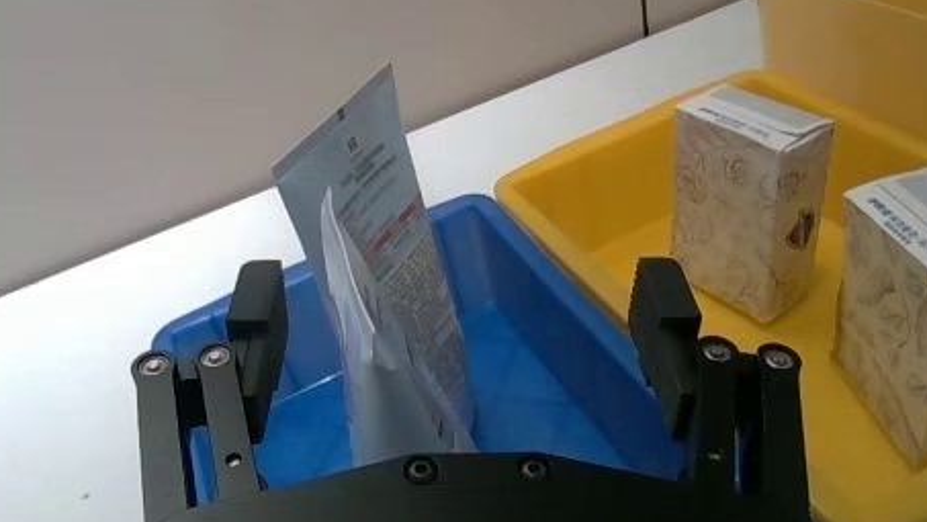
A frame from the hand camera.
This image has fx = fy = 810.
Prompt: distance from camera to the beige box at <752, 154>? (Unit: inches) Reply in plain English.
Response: The range from the camera to the beige box at <752, 154> is 14 in.

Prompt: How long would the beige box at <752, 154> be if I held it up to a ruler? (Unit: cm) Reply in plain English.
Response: At its longest, the beige box at <752, 154> measures roughly 10 cm.

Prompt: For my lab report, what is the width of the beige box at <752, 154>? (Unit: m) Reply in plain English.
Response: Width-wise, the beige box at <752, 154> comes in at 0.06 m.

